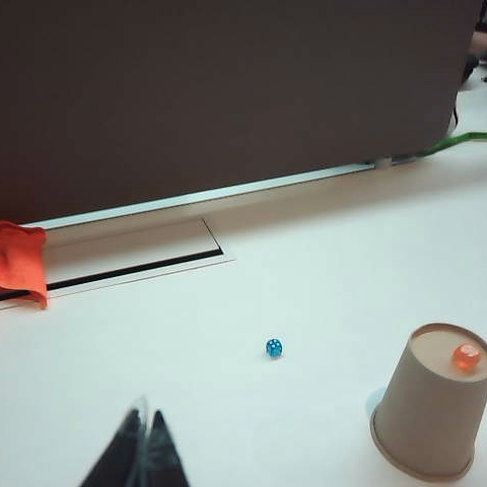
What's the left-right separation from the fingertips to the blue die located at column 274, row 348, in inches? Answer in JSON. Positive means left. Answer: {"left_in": -3.4}
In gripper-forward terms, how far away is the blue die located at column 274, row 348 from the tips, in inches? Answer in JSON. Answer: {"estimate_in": 10.3}
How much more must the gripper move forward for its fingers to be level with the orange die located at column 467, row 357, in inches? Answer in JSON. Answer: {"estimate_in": 6.4}
